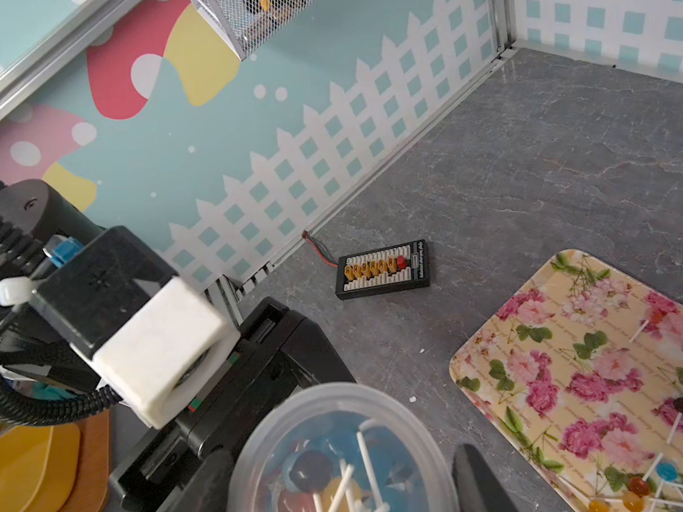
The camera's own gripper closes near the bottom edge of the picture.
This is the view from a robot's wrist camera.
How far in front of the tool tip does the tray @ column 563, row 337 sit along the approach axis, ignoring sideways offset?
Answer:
28.7 cm.
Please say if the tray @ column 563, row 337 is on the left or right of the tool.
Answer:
Right.
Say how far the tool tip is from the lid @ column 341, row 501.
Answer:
0.7 cm.
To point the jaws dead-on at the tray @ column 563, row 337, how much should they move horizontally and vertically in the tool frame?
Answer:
Right by 25.5 cm / down by 16.8 cm.
